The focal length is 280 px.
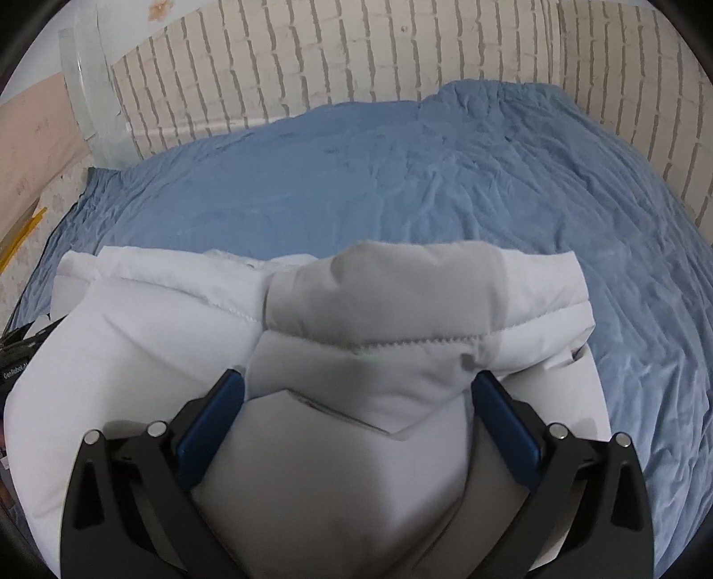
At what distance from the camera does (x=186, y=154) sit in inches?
29.56

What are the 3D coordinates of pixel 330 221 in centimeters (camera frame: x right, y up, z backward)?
(-3.4, 9.3, -34.7)

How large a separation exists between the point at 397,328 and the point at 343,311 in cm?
2.1

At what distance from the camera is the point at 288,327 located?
0.389 feet

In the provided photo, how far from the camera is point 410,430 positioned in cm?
10.5

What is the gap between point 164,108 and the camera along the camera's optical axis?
73.5 cm

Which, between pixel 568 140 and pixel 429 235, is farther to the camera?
pixel 568 140

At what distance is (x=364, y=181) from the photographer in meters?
0.41

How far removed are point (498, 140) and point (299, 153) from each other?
1.491 feet

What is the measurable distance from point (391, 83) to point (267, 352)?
1.04 metres

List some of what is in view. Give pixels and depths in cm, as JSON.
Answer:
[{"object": "bed", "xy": [401, 177], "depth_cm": 41.0}]

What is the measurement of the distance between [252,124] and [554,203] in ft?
3.39

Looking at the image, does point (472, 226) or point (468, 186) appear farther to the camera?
point (468, 186)

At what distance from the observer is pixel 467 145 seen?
489mm

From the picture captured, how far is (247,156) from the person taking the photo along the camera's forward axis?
0.59 m

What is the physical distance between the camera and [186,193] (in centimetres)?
51.8

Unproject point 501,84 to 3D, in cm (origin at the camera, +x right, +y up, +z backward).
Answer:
(51.8, 75.2, -67.2)

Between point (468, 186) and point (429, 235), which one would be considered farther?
point (468, 186)
